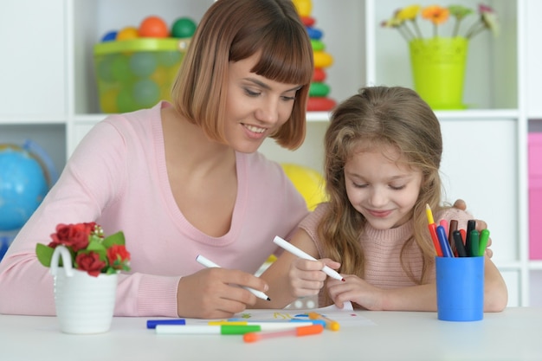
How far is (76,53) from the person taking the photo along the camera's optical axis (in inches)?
100

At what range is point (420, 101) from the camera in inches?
60.8

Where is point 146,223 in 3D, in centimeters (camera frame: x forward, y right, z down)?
(159, -25, 9)

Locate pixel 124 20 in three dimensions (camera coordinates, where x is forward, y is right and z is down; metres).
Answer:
(2.78, -0.51, -0.56)

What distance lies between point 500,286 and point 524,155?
130 cm

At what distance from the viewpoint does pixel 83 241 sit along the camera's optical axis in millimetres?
1018

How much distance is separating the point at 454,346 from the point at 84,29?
2008 millimetres

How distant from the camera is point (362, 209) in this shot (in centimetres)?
150

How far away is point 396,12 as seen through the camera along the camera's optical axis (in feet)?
8.39

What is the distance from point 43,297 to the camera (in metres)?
1.21

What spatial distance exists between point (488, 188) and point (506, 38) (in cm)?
51

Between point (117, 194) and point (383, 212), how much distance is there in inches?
20.4

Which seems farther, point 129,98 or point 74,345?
point 129,98

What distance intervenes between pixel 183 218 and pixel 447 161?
1147 mm

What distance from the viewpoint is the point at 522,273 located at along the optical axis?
2428 mm

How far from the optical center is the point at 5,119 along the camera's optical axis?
98.0 inches

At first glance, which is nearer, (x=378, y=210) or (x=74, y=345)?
(x=74, y=345)

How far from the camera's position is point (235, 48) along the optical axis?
147 cm

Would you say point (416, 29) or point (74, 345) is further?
point (416, 29)

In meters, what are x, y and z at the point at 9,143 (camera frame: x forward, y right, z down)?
(2.71, -0.89, -0.13)

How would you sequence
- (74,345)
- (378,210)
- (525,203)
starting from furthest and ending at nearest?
(525,203) > (378,210) > (74,345)

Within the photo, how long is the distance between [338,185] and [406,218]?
0.15 m

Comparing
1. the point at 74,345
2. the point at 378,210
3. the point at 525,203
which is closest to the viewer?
the point at 74,345
